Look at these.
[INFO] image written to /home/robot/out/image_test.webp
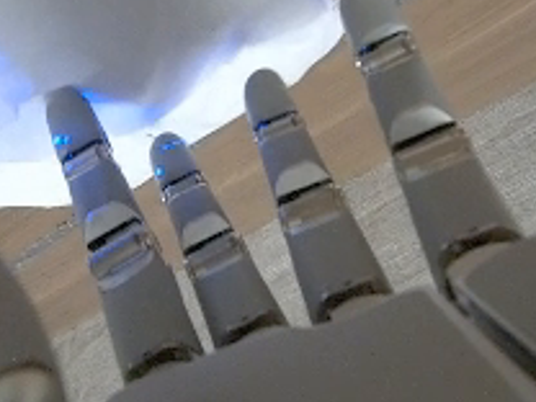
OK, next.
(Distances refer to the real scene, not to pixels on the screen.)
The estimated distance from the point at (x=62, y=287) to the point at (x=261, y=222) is 18.6 cm.
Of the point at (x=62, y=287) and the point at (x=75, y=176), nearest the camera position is the point at (x=75, y=176).
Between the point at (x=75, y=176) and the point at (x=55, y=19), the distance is 3.6 cm.
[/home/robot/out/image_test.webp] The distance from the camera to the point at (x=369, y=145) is 43.3 cm.
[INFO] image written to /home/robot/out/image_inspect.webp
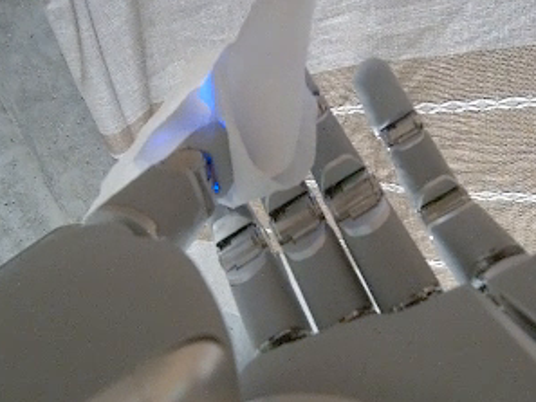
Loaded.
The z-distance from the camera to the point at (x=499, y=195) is 46.6 cm.
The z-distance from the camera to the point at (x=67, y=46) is 86.4 cm.
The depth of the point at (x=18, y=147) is 85.8 cm.
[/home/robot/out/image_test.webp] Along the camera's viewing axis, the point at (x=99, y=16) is 13.9 cm out.
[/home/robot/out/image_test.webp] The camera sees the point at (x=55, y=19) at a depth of 13.4 cm.
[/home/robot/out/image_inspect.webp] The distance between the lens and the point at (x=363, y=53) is 49.5 cm.
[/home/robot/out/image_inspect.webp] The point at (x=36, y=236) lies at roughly 90.9 cm from the camera.
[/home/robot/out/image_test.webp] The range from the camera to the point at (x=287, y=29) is 18.1 cm.
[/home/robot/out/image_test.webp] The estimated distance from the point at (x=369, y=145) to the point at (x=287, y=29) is 26.1 cm.
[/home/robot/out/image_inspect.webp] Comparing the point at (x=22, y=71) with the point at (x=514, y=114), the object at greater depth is the point at (x=22, y=71).
